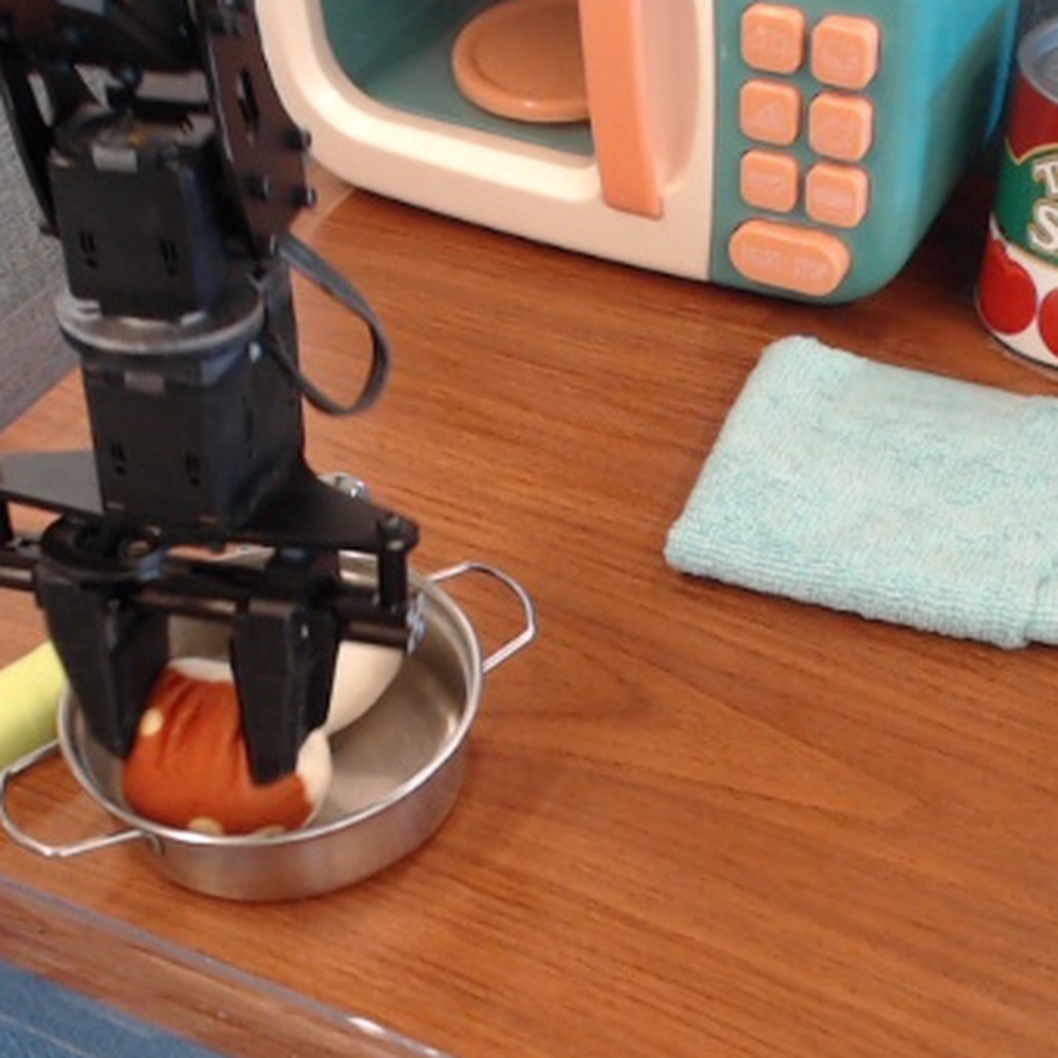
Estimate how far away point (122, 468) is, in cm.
39.0
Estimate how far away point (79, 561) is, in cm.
40.9
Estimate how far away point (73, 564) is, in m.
0.408
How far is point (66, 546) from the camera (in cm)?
41.2
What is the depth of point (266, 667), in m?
0.408
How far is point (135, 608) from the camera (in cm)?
43.0
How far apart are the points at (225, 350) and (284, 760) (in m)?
0.098
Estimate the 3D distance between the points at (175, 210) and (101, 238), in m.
0.017
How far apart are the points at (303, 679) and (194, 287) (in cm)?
8.9
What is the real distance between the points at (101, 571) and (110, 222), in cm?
8.4
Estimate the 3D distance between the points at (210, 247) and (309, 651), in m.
0.090
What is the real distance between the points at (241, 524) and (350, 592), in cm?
2.8
